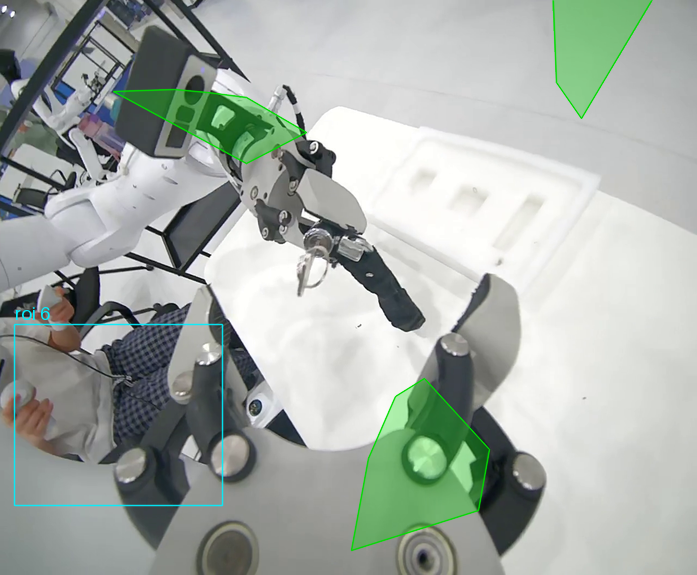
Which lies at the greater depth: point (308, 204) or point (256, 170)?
point (256, 170)
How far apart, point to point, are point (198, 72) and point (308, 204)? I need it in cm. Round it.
10
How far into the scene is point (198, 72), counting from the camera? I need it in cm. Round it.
15
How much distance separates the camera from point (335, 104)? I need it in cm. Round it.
166
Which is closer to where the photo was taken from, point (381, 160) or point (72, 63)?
point (381, 160)
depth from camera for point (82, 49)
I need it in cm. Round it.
303
